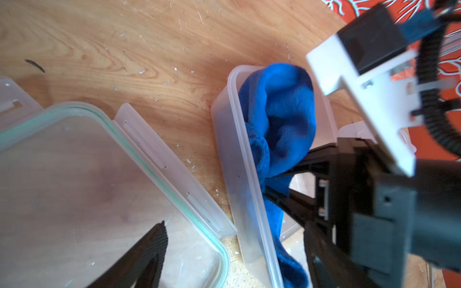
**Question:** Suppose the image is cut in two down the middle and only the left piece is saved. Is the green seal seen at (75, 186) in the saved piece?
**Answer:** Yes

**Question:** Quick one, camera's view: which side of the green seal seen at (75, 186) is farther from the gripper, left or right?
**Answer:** Left

